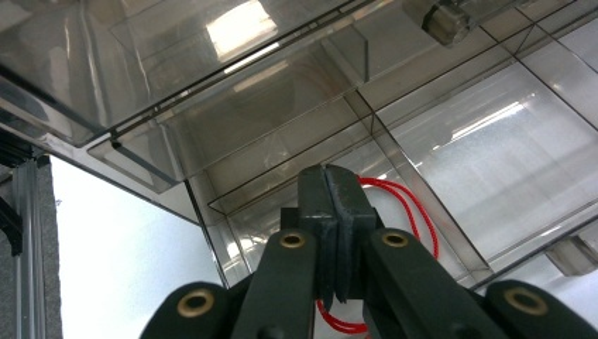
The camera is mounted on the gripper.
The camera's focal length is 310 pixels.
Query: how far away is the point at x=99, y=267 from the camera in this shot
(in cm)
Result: 14.0
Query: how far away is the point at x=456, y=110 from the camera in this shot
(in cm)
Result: 13.2
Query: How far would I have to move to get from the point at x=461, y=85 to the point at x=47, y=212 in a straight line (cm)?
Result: 124.1
